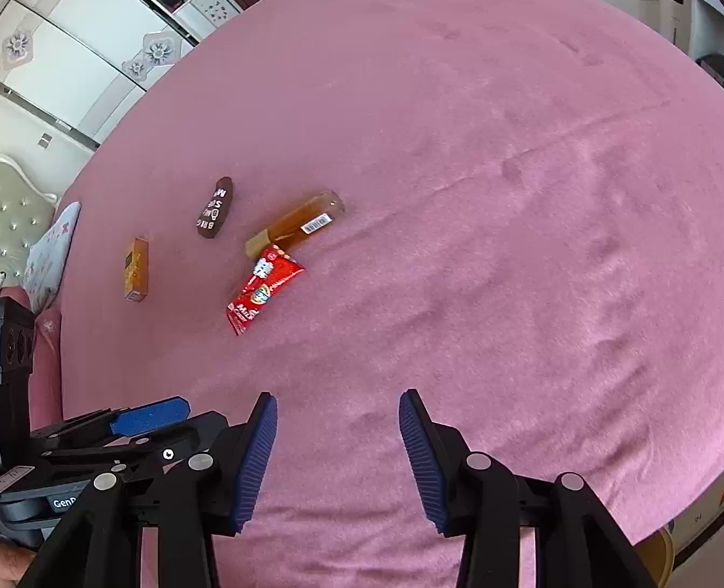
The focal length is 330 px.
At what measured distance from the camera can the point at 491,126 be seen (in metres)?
0.305

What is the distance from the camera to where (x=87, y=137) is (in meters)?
1.690

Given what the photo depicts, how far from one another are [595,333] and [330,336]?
23.3 centimetres

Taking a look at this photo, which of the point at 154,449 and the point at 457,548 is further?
the point at 457,548

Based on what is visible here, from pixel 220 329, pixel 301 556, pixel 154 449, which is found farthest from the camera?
pixel 220 329

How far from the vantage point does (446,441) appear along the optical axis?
0.088 metres

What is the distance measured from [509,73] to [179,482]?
1.554ft

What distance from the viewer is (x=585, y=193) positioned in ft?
0.798

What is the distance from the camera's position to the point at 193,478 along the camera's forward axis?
0.065 metres

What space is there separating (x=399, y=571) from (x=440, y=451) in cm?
21.1

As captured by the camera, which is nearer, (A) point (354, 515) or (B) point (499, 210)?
(A) point (354, 515)

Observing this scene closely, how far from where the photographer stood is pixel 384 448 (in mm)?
248

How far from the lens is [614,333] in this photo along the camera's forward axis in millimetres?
201

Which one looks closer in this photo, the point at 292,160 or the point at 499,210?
the point at 499,210

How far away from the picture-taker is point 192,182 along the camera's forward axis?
52.3cm

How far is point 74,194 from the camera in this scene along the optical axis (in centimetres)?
111.6

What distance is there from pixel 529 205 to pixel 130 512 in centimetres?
32.7

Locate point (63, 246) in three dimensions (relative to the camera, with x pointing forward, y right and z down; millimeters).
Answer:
(837, -1083, -205)

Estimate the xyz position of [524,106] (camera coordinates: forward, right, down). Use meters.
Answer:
(0.295, 0.185, -0.211)

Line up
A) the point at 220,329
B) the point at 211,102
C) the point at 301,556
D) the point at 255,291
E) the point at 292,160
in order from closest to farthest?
the point at 301,556
the point at 255,291
the point at 220,329
the point at 292,160
the point at 211,102

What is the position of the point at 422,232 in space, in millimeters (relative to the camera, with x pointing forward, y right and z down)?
(300, 56, -57)

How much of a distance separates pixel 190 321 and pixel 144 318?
146 mm

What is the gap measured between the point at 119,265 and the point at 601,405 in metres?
0.812
